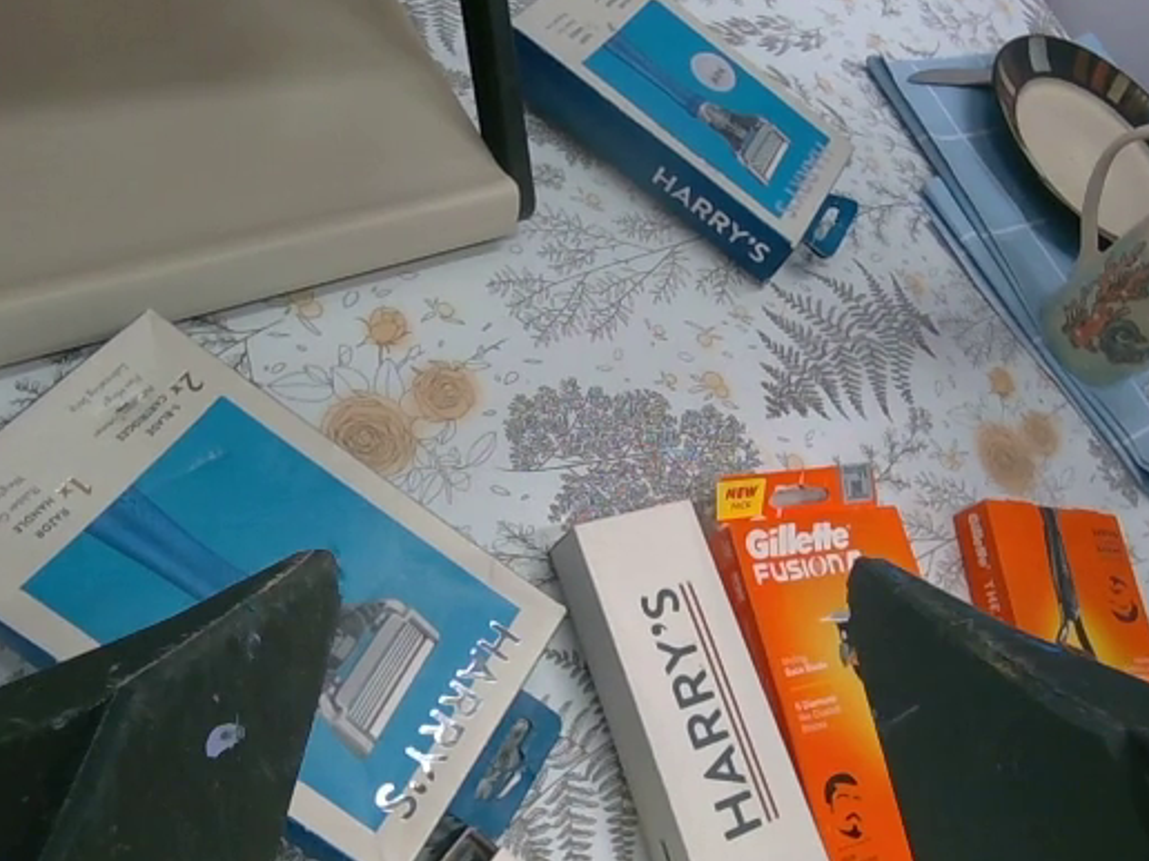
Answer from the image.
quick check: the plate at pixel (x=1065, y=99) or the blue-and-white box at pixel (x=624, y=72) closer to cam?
the blue-and-white box
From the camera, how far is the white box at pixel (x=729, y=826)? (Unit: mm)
317 millimetres
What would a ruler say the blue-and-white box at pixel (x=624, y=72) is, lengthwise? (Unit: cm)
18.9 centimetres
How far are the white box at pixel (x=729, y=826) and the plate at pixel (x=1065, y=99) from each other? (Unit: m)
0.654 metres
